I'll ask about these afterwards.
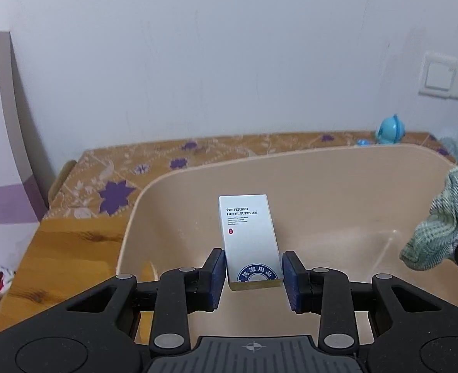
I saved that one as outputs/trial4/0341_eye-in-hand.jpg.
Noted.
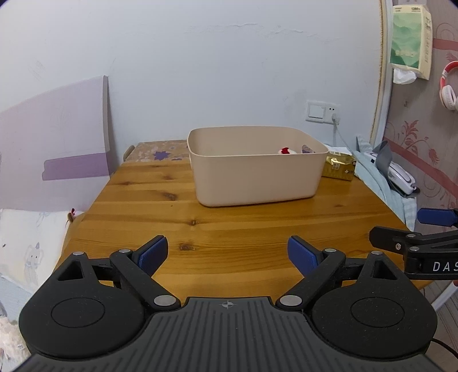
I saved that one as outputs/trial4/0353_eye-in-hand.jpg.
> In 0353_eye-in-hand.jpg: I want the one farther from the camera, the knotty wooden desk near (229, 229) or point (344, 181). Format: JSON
{"result": "point (344, 181)"}
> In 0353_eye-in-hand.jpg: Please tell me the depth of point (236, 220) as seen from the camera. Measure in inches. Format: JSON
{"result_in": 16.0}
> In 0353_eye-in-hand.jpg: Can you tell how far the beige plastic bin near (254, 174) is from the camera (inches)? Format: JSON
{"result_in": 15.6}
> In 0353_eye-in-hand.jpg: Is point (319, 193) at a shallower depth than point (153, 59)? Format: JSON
{"result": true}
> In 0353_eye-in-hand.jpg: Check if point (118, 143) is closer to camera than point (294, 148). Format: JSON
{"result": false}
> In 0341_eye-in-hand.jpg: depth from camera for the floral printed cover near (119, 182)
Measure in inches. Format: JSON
{"result_in": 17.5}
